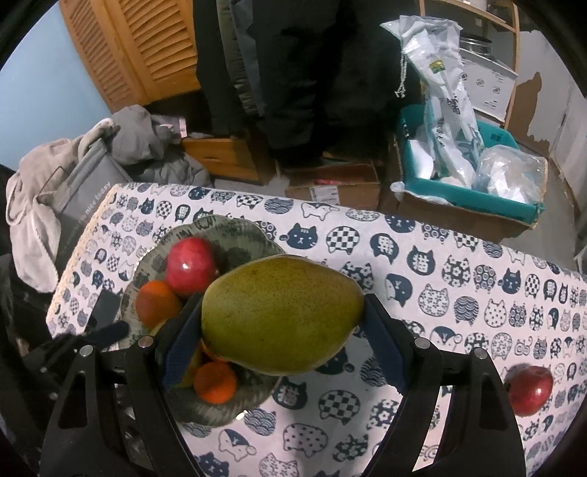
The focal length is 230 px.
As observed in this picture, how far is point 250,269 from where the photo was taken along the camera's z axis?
0.105 metres

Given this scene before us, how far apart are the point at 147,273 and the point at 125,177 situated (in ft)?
1.215

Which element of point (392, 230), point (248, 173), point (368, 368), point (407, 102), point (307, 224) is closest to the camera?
point (368, 368)

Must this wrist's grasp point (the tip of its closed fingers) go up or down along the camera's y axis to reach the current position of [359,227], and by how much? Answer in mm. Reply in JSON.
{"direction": "up", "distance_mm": 48}

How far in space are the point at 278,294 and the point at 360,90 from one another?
48.0 centimetres

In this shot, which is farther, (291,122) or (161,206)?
(291,122)

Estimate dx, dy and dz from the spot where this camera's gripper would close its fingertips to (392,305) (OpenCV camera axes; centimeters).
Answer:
(11.2, 3.5, 8.0)

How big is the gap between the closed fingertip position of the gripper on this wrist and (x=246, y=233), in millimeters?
186

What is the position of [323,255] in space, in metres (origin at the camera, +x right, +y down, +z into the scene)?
(0.045, 0.020, 0.260)

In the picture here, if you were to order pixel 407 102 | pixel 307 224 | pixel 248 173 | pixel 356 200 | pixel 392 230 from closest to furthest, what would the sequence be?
1. pixel 392 230
2. pixel 307 224
3. pixel 407 102
4. pixel 356 200
5. pixel 248 173

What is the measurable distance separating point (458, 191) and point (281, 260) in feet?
1.212

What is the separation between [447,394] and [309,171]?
67.1cm

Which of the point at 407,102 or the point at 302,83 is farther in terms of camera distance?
the point at 407,102

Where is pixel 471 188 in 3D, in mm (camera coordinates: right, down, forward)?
(372, -96, 327)

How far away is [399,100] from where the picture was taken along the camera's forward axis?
38.1 centimetres

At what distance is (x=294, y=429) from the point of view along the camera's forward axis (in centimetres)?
15.7

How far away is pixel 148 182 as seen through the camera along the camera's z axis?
71.8 centimetres

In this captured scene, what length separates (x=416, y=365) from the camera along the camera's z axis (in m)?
0.062

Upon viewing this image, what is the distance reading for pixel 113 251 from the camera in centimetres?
35.9

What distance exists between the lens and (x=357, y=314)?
0.099 m

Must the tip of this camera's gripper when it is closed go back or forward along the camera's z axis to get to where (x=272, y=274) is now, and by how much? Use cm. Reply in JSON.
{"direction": "back", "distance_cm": 2.9}

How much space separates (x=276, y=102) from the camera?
0.392 meters

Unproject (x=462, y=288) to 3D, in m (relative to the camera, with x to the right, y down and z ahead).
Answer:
(0.212, 0.060, 0.202)

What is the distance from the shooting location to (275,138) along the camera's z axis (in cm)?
46.3

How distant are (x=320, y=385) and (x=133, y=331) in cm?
24.8

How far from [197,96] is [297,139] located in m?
0.595

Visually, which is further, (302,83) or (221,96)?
(221,96)
